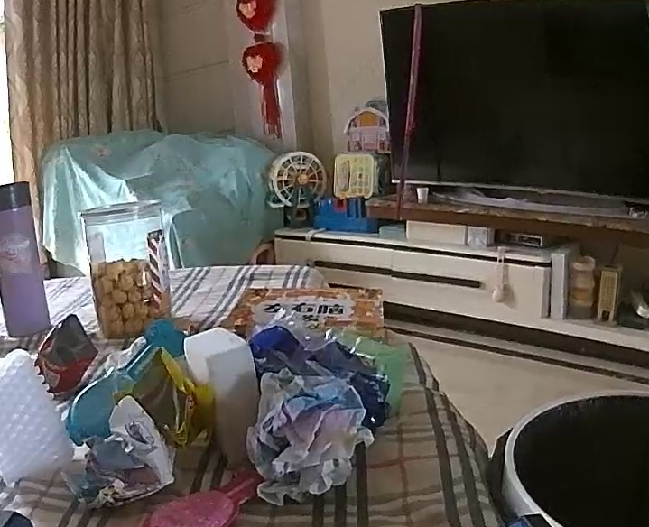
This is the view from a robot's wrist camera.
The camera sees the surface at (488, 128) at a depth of 187 cm.
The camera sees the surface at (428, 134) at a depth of 200 cm.
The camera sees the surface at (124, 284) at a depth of 60 cm.
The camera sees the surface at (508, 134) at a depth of 183 cm.
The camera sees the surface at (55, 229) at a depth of 242 cm.
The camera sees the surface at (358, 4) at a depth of 226 cm.
